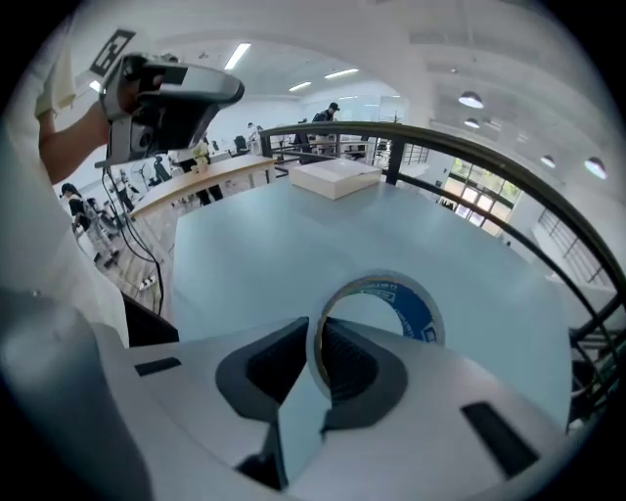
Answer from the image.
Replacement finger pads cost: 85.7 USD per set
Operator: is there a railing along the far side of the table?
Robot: Yes, a dark railing runs along the far side.
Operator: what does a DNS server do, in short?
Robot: turns domain names into IP addresses
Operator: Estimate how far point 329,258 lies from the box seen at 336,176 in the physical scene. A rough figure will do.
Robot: 305 mm.
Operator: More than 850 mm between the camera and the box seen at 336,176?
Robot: No.
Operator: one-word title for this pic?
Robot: Gripper
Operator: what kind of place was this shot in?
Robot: a bright indoor workspace
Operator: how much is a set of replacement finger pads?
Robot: 85.7 USD
